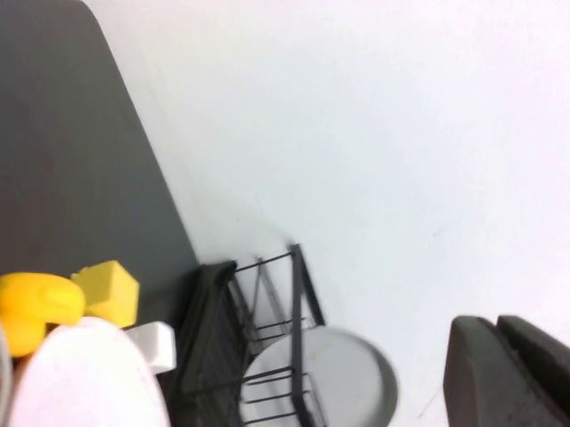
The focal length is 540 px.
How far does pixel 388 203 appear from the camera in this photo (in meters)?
0.694

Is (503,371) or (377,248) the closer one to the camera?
(503,371)

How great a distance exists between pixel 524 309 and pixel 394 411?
22.9cm

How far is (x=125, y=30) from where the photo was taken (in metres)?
0.632

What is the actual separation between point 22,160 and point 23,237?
6.2cm

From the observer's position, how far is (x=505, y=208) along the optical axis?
2.247ft

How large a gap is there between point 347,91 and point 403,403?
0.469m

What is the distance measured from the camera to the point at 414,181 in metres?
0.680

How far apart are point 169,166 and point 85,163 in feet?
0.691

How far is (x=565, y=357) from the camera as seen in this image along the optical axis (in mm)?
91

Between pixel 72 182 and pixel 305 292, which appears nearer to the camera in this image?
pixel 72 182

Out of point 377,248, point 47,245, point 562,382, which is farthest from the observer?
point 377,248

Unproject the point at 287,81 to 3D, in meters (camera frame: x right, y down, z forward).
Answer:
(0.007, -0.167, 0.644)

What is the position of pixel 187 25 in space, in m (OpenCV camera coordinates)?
(-0.109, -0.227, 0.626)

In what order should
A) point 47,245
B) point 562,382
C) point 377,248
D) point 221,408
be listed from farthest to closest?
point 377,248, point 221,408, point 47,245, point 562,382

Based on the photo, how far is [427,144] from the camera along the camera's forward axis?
2.173ft

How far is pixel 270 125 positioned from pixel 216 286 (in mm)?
214

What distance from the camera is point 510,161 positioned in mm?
662

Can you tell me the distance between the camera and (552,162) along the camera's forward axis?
65.9 cm

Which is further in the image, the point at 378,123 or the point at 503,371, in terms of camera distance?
the point at 378,123

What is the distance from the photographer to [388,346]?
773mm

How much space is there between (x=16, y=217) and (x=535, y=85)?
1.844ft

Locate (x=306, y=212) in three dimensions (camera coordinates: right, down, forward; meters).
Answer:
(0.033, -0.012, 0.705)
